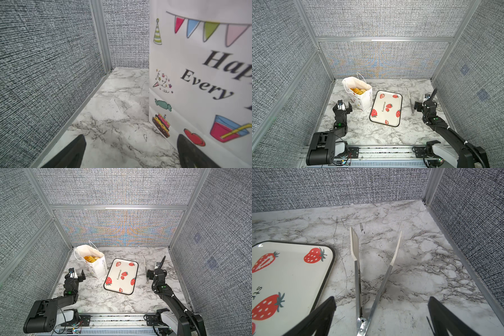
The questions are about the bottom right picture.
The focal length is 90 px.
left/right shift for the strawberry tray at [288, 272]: Left 10 inches.
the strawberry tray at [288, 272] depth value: 10 inches.
